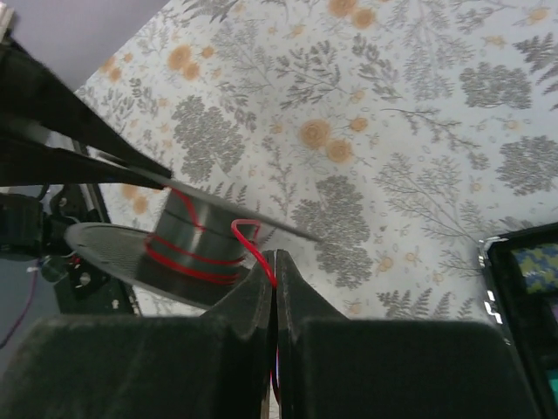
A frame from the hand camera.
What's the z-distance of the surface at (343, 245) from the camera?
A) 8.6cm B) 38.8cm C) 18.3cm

B

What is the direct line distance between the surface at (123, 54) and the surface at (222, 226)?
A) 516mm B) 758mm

A

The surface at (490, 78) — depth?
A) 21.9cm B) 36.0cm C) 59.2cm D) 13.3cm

B

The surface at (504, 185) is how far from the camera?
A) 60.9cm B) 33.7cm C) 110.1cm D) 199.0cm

B

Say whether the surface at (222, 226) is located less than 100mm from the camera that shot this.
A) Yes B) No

B

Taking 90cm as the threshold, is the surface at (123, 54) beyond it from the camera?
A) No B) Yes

A

